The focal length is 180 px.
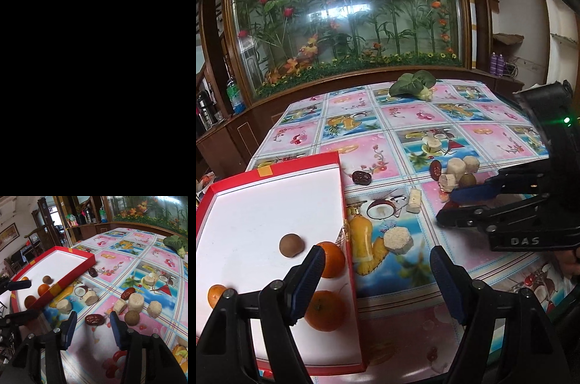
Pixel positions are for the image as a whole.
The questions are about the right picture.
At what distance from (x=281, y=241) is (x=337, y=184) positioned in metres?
0.11

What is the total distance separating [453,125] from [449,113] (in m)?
0.08

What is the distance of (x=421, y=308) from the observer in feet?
0.43

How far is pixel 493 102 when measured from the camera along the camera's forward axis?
0.50 m

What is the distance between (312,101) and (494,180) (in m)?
0.60

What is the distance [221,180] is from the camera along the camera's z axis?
0.714ft

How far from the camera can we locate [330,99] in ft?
1.71

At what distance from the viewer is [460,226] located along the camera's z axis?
15.1cm

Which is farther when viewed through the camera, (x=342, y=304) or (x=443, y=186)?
(x=443, y=186)

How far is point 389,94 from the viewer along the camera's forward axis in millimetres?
493

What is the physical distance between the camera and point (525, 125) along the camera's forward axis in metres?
0.38

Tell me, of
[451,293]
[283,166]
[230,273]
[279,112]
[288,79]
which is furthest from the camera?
[279,112]

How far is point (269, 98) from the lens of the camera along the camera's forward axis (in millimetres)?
993

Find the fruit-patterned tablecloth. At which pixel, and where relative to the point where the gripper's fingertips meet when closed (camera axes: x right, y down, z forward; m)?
(409, 124), offset (0.053, -0.182, 0.232)

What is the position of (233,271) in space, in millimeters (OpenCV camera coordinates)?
(-179, 91, 139)

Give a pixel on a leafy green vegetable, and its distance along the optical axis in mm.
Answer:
(413,83), 447 mm

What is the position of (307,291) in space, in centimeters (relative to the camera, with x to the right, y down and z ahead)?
(-4.0, 5.0, 7.5)

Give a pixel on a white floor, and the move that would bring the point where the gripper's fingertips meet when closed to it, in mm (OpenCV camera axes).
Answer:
[261, 207], offset (-169, -21, 82)

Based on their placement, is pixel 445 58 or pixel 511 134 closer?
pixel 511 134

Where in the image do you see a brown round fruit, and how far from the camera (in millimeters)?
(292, 245), 154 millimeters

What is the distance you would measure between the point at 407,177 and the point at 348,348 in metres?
0.21
